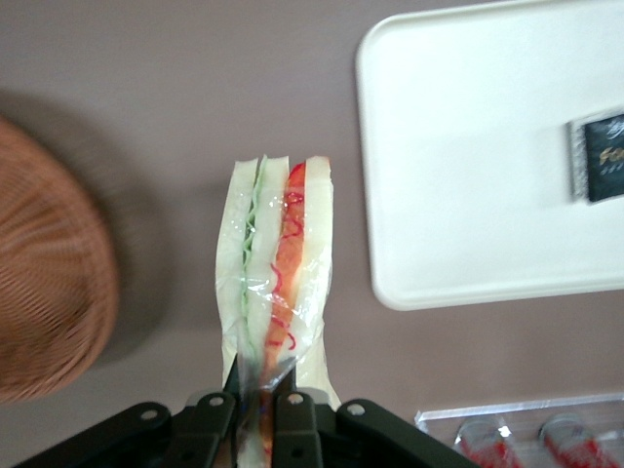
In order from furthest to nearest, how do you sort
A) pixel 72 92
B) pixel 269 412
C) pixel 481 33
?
pixel 72 92 → pixel 481 33 → pixel 269 412

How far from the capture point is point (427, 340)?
1.346 ft

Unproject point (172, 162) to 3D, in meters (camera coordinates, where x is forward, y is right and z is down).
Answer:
(0.353, -0.133, -0.072)

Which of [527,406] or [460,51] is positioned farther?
[527,406]

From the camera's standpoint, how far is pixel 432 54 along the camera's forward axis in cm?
31.8

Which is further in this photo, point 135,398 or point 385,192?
point 135,398

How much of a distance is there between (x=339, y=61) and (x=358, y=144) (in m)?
0.072

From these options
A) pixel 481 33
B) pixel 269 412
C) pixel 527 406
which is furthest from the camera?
pixel 527 406

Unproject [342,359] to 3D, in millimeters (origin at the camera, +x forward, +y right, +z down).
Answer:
(420, 31, 134)

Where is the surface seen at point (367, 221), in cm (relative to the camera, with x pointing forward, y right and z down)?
(36.8, 5.1, -1.7)

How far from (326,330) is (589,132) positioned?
30.1 centimetres

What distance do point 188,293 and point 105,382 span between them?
0.526 feet

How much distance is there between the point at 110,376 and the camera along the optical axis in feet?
1.421

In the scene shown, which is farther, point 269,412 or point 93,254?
point 93,254

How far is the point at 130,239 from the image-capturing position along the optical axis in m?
0.377

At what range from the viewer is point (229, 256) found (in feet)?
0.472

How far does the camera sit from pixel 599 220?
0.361 meters

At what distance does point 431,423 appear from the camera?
44.5cm

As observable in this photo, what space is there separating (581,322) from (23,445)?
2.196 ft

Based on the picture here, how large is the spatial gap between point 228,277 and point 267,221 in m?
0.026

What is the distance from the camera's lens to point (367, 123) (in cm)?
33.7

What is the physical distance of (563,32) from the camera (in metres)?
0.311

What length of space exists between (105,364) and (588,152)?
1.731 feet
